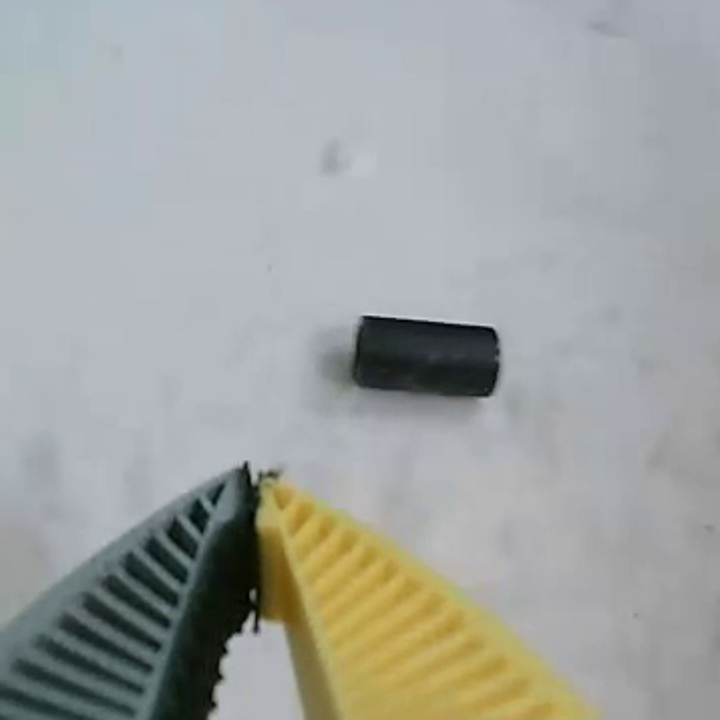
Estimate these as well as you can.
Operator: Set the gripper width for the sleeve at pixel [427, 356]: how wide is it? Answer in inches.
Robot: ~0.7 in.
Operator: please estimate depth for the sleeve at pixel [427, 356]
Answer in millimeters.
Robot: ~229 mm.
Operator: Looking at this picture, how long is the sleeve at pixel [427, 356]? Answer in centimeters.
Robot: ~3.7 cm.
